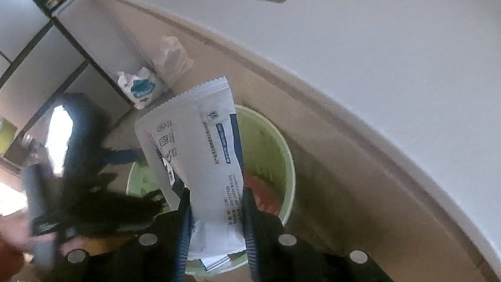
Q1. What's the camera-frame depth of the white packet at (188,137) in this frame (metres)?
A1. It's 0.120 m away.

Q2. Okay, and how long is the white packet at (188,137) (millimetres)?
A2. I'd guess 90 mm.

